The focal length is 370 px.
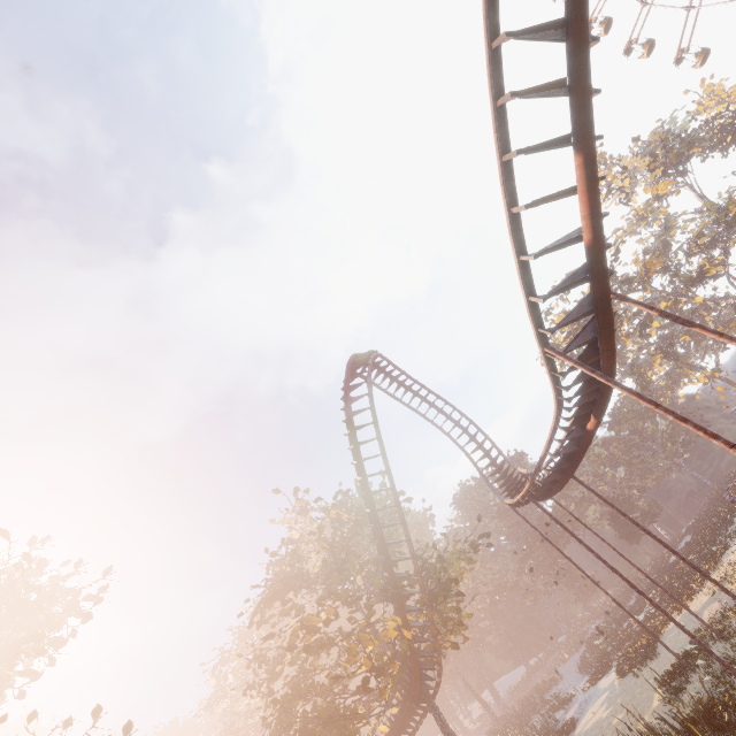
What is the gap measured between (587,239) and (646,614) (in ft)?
141

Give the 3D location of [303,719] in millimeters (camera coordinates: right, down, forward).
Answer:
(-3540, 19139, 20047)

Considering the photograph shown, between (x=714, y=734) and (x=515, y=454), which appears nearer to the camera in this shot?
(x=714, y=734)

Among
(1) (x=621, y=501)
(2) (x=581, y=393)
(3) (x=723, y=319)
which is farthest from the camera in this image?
(3) (x=723, y=319)

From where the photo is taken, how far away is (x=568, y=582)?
6738 centimetres

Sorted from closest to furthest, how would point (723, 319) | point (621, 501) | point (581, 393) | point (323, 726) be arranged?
1. point (581, 393)
2. point (323, 726)
3. point (621, 501)
4. point (723, 319)

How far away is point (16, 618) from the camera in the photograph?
41.6 feet

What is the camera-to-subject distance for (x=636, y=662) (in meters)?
24.9

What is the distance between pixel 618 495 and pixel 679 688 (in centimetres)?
4252

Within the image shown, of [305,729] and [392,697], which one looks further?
[392,697]

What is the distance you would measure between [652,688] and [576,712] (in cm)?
1374

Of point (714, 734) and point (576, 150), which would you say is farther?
point (714, 734)

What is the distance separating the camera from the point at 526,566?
3140 inches

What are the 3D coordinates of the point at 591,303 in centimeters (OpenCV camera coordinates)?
(509, -148, 838)

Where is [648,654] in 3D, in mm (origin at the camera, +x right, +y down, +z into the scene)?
(18310, 18761, 24062)

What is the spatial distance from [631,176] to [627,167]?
352cm

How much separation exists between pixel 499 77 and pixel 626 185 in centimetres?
5877

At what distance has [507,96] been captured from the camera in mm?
6641

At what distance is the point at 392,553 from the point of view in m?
23.0

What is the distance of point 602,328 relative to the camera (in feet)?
27.9

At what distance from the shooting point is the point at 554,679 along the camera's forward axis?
1901 inches

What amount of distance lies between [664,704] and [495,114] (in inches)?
998

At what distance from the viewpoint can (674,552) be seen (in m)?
13.9
